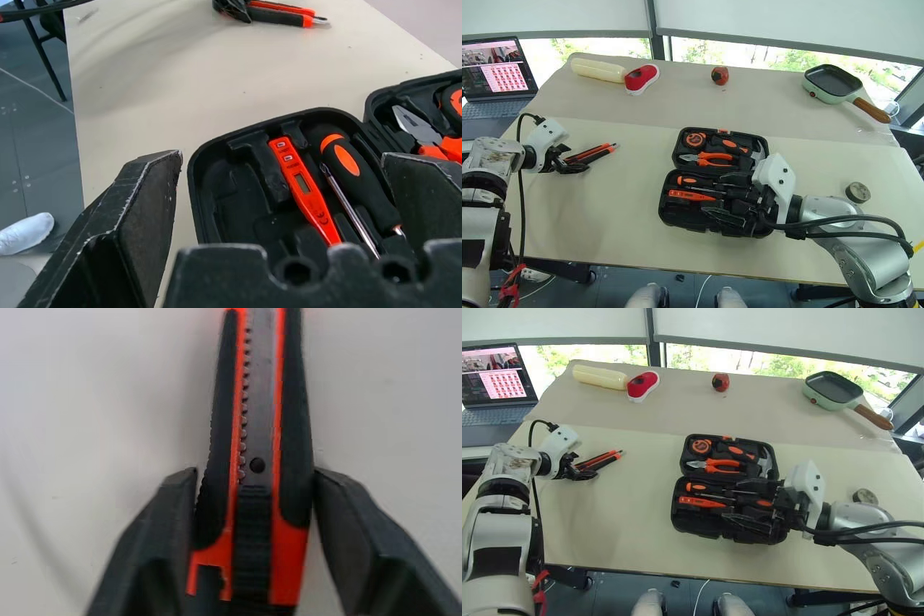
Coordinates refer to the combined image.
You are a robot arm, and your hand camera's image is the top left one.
Depth reading at the black-and-orange screwdriver located at 352,169?
[A] 343 mm [B] 158 mm [C] 504 mm [D] 233 mm
[D]

What's the as-the-crow-flies distance from the black-and-orange screwdriver located at 352,169 to the slim orange tester screwdriver located at 302,189?
[A] 77 mm [B] 39 mm
[B]

Set the gripper width for the black-and-orange screwdriver located at 352,169: how wide is it?
[A] 35 mm [B] 51 mm [C] 25 mm
[C]

Give the depth of the slim orange tester screwdriver located at 302,189 relative to the camera.
[A] 473 mm [B] 990 mm [C] 226 mm
[C]

